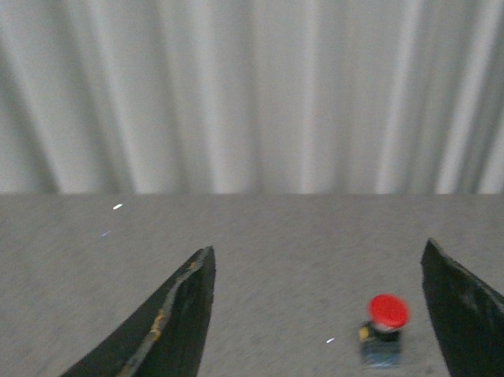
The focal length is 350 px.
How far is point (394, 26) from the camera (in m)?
0.53
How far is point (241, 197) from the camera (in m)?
0.67
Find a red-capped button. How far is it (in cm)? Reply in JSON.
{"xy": [389, 311], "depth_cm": 33.4}
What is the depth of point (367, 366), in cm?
36.5
